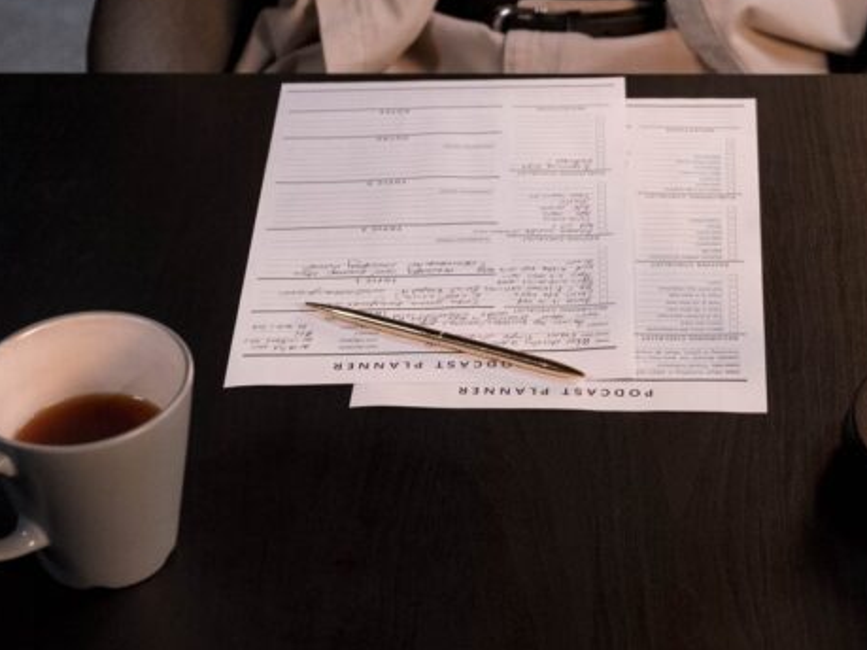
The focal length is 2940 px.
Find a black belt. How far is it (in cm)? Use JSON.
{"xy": [582, 19], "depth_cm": 204.3}
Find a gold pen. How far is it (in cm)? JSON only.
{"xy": [448, 341], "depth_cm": 153.4}
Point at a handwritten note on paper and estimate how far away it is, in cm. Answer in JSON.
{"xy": [665, 278], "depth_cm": 157.7}
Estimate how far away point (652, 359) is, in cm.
152.9
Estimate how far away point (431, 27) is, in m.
2.053
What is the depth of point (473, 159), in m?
1.655
